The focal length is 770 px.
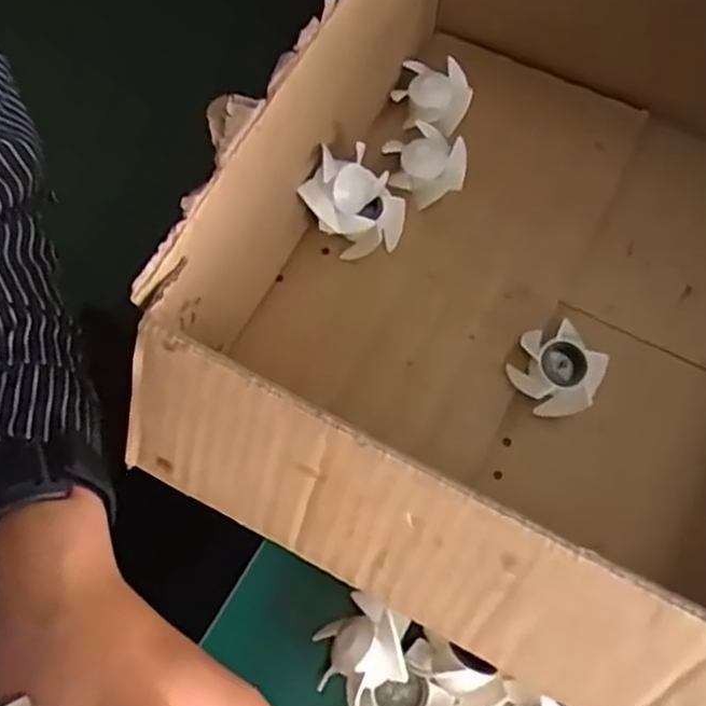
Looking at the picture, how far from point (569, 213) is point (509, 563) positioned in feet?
0.74

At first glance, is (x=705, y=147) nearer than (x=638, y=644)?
No

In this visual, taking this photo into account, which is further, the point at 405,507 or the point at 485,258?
the point at 485,258

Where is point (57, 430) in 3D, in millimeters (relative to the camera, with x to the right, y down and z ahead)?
(-123, 32, 323)

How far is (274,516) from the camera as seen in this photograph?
300 millimetres

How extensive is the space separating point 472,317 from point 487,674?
0.544 ft

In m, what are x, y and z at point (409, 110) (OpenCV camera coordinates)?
(0.031, -0.136, 0.434)

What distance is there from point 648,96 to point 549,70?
59 millimetres

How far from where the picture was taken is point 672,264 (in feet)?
1.36

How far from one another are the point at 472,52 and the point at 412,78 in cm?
5.9

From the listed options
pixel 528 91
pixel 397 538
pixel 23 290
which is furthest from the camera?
pixel 528 91

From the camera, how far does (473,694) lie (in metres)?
0.32

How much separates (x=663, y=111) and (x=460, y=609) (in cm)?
31.0

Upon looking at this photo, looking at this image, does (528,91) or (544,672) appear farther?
(528,91)

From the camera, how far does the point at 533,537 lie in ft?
0.81

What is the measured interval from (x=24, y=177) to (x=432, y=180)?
209 millimetres

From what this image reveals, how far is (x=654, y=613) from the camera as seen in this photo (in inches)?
9.50

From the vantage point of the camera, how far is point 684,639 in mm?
241

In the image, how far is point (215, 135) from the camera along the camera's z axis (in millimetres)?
311

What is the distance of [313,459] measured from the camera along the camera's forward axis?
0.885ft

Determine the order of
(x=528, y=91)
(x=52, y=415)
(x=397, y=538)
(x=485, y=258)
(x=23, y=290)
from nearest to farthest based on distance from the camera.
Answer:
(x=397, y=538)
(x=52, y=415)
(x=23, y=290)
(x=485, y=258)
(x=528, y=91)

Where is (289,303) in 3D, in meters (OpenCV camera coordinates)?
(-0.033, -0.026, 0.407)

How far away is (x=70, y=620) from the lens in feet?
0.86
